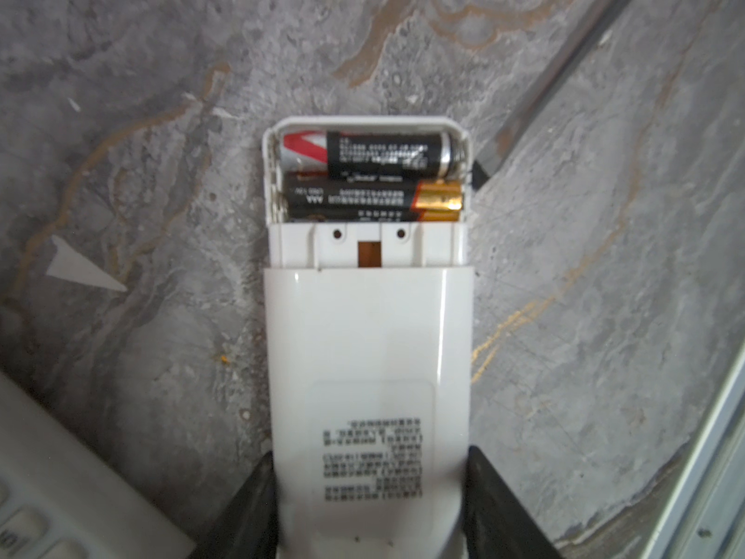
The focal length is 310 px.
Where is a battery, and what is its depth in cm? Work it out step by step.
Location: (356, 156)
Opposite edges: (279, 155), (461, 157)
Span in pixels = √((461 - 279)² + (157 - 155)²) = 182 px
Physical span ≈ 4.6 cm
Distance from the camera = focal length × physical span / span in pixels = 310 × 4.6 / 182 = 7.8 cm
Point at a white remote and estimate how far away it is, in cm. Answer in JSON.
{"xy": [30, 497], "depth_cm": 6.8}
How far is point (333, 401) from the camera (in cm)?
8.0
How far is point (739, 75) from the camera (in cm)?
10.7
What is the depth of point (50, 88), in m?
0.076
